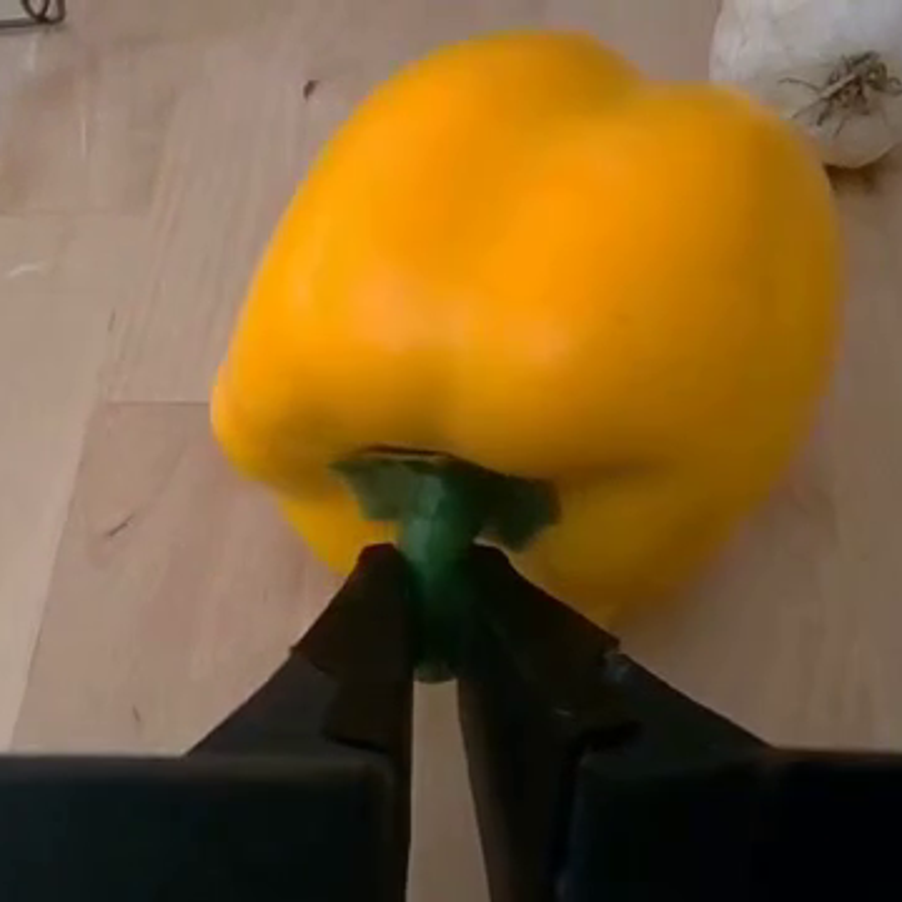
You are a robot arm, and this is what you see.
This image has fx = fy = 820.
how wide the pepper is?
A) 81mm
B) 42mm
=> A
What is the distance between the camera and the pepper?
A) 81mm
B) 155mm
=> A
